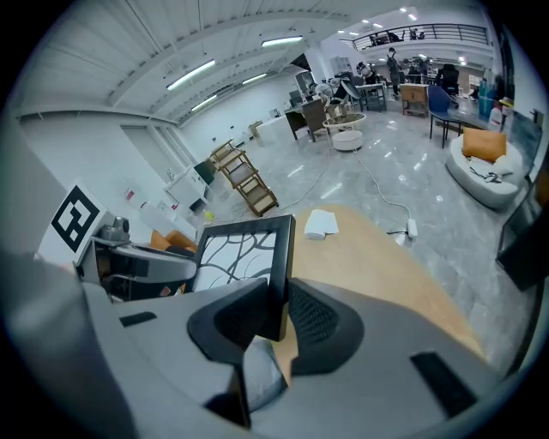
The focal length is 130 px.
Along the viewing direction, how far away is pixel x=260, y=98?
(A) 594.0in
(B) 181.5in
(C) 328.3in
B
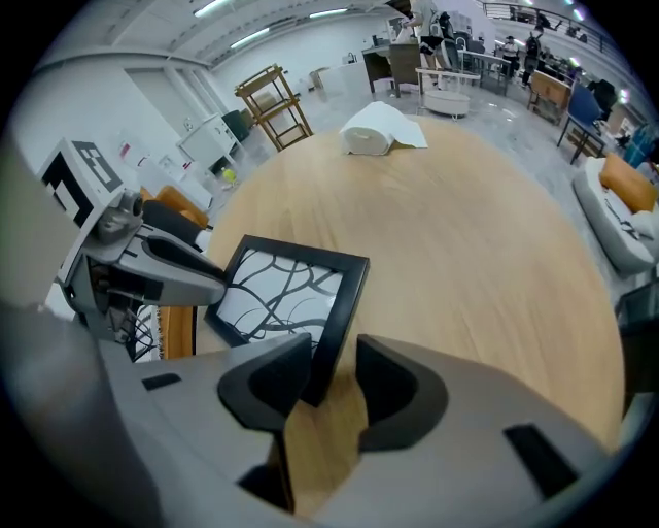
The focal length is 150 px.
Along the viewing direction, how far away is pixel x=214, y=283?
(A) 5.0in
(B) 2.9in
A
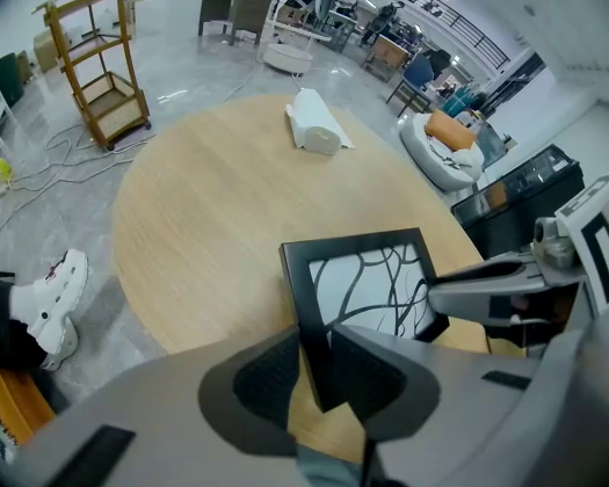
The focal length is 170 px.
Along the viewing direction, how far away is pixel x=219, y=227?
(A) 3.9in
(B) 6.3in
B
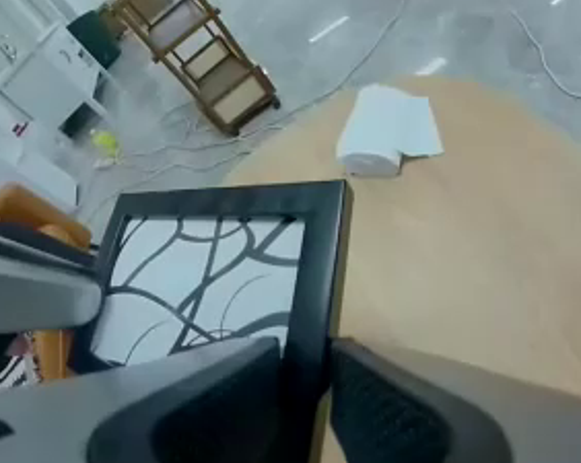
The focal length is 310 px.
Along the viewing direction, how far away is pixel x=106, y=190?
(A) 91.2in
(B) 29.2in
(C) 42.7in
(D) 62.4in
D
